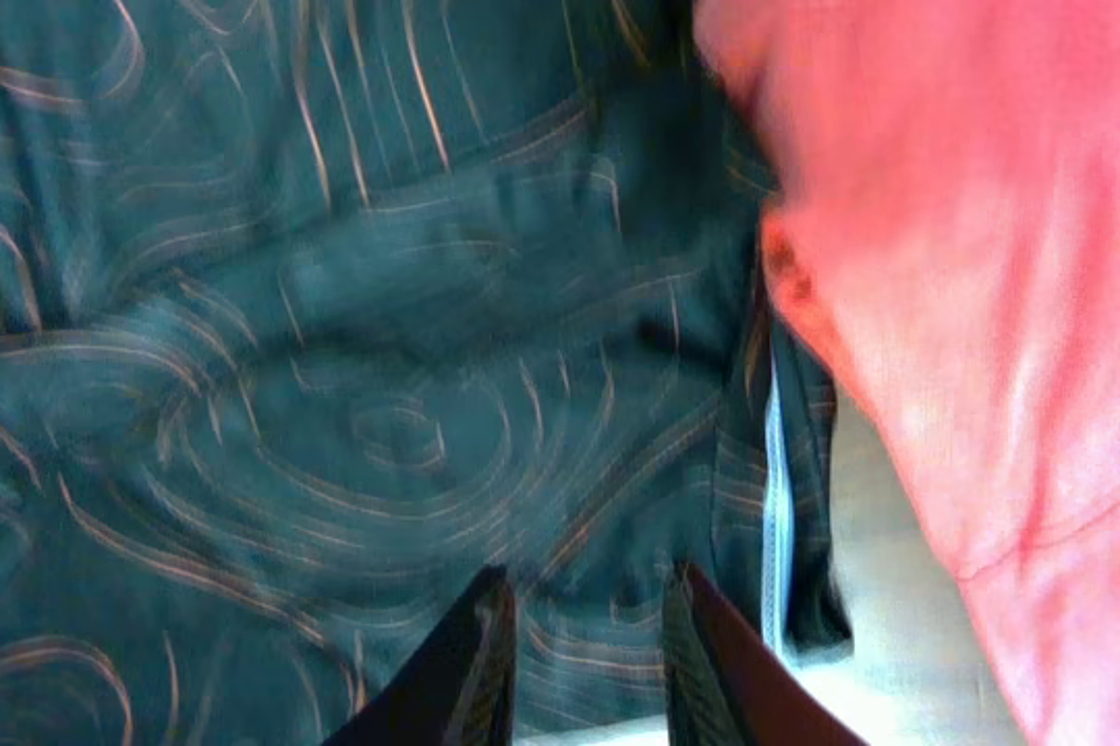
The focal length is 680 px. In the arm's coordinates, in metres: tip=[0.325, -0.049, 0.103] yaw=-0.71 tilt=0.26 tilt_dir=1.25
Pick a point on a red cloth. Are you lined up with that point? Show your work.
Red cloth: pixel (1006, 137)
Going straight down, the gripper lands at: (621, 413)
Gap right in the picture ≈ 0.096 m
Gap up in the picture ≈ 0.079 m
Picture right, in the arm's axes = (cos(yaw), sin(yaw)) = (cos(-0.71), sin(-0.71)) = (0.758, -0.652)
Picture up, in the arm's axes = (-sin(yaw), cos(yaw)) = (0.652, 0.758)
Move = gap right × picture right + gap up × picture up = 0.096 × (0.758, -0.652) + 0.079 × (0.652, 0.758) = (0.124, -0.003) m
New position = tip + move = (0.325, -0.049) + (0.124, -0.003) = (0.449, -0.052) m
Length of the move = √(0.124² + (-0.003)²) = 0.124 m
Lined up (within 0.02 m)? 0.124 ≥ 0.02, so no
